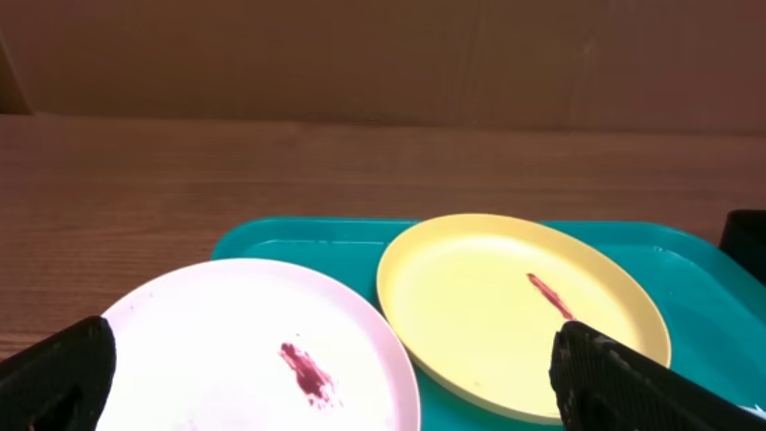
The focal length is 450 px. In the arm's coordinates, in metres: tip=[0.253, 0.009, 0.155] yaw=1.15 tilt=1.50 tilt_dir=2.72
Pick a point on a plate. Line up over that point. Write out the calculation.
Plate: pixel (488, 277)
Where the gripper would land: below the image
Offset right in the image ≈ 0.124 m
Offset up in the image ≈ 0.196 m
Image right, in the arm's axes = (cos(yaw), sin(yaw)) = (cos(1.15), sin(1.15)) = (0.408, 0.913)
Image up, in the arm's axes = (-sin(yaw), cos(yaw)) = (-0.913, 0.408)
Move = offset right × image right + offset up × image up = 0.124 × (0.408, 0.913) + 0.196 × (-0.913, 0.408) = (-0.128, 0.193) m
Target = tip + move = (0.253, 0.009) + (-0.128, 0.193) = (0.125, 0.202) m
Length of the move = √((-0.128)² + 0.193²) = 0.232 m
Lined up to begin with (within 0.02 m)? 0.232 ≥ 0.02, so no
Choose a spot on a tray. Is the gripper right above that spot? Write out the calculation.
Tray: pixel (716, 305)
Where the gripper would land: below the image
Offset right in the image ≈ 0.287 m
Offset up in the image ≈ 0.173 m
Image right, in the arm's axes = (cos(yaw), sin(yaw)) = (cos(1.15), sin(1.15)) = (0.408, 0.913)
Image up, in the arm's axes = (-sin(yaw), cos(yaw)) = (-0.913, 0.408)
Move = offset right × image right + offset up × image up = 0.287 × (0.408, 0.913) + 0.173 × (-0.913, 0.408) = (-0.041, 0.333) m
Target = tip + move = (0.253, 0.009) + (-0.041, 0.333) = (0.212, 0.342) m
Length of the move = √((-0.041)² + 0.333²) = 0.336 m
Lined up (within 0.02 m)? 0.336 ≥ 0.02, so no
